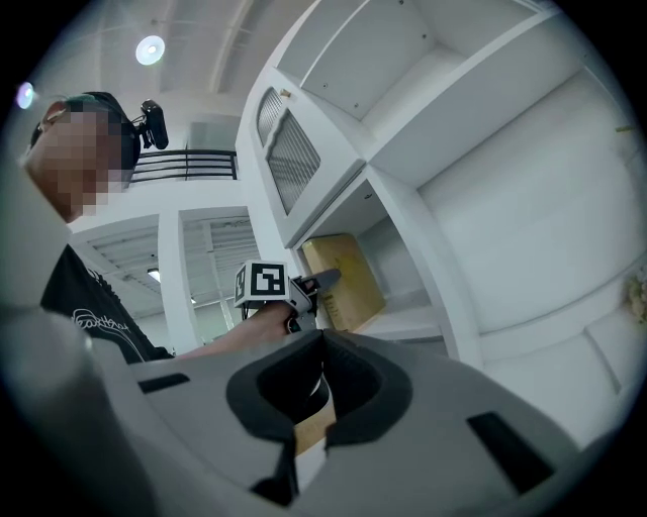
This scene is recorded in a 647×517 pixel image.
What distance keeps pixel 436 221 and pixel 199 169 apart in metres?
2.89

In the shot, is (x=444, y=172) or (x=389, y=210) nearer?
(x=389, y=210)

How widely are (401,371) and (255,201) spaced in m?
1.65

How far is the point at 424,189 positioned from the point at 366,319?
356mm

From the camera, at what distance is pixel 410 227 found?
174mm

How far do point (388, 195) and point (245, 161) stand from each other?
2056 millimetres

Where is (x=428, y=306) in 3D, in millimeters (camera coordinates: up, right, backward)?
(-94, 194, -246)

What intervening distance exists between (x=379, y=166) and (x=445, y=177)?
0.23 meters

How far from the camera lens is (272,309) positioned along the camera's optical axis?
0.23 m

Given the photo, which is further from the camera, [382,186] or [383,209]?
[383,209]

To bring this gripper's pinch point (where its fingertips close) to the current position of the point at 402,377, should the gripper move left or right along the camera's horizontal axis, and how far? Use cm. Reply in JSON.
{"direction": "right", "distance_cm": 4.0}

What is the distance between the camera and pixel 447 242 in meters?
0.31

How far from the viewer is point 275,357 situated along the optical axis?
69 millimetres

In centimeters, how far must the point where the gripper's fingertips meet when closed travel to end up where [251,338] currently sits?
15.7

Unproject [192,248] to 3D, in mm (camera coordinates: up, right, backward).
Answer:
(118, -2183, -2088)

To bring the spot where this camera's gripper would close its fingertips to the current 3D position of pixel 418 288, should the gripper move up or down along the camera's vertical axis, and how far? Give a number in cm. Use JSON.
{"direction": "down", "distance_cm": 3.6}

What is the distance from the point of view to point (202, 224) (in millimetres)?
1763

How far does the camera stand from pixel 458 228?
29.0cm

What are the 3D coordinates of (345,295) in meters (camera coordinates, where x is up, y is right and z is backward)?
(-0.086, 0.047, -0.328)

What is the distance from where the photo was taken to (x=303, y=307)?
233 mm

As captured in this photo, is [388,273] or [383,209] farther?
[388,273]

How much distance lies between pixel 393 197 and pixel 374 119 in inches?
16.17

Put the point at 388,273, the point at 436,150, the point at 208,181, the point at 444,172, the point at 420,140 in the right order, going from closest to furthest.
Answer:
the point at 420,140 → the point at 436,150 → the point at 444,172 → the point at 388,273 → the point at 208,181

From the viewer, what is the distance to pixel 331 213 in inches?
10.92

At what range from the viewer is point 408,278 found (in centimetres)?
39.8

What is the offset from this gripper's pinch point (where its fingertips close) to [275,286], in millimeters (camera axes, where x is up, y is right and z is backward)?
(8, -65, -114)

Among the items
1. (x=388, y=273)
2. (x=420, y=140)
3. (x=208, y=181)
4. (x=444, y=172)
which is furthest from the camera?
(x=208, y=181)
